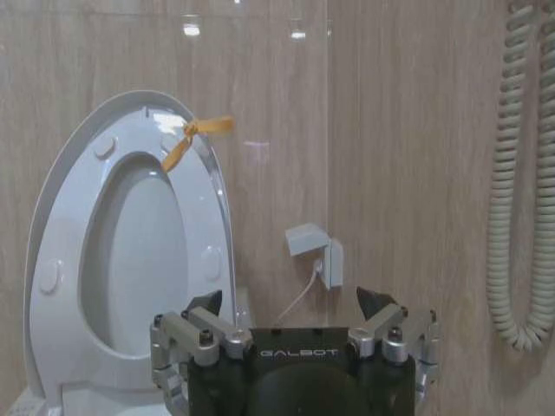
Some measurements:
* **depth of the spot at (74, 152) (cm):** 57.3
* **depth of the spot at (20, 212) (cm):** 79.0
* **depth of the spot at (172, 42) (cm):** 82.6
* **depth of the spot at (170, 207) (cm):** 60.4
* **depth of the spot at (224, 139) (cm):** 86.1
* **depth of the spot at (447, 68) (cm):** 37.4
